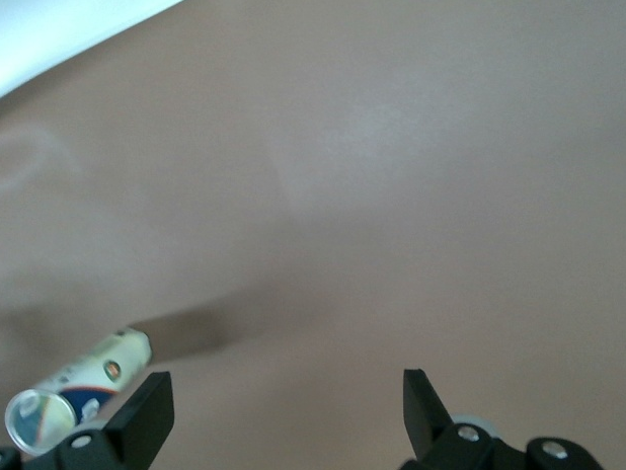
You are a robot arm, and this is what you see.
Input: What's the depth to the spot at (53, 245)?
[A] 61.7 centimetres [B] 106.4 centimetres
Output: A
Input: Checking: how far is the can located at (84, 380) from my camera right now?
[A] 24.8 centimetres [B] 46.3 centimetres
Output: B
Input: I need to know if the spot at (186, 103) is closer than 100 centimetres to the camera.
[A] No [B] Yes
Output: B
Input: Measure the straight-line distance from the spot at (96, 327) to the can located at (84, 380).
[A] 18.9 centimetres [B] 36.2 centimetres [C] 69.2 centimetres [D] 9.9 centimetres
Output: A
